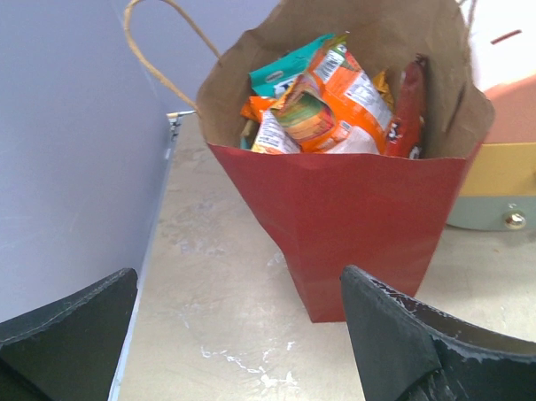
Relative to the jaws, the side-to-side position of the teal packet seen at x=271, y=80 is 0.03 metres right.
The forward offset of the teal packet seen at x=271, y=80 from the gripper's fingertips along the tool axis is 0.31 metres.
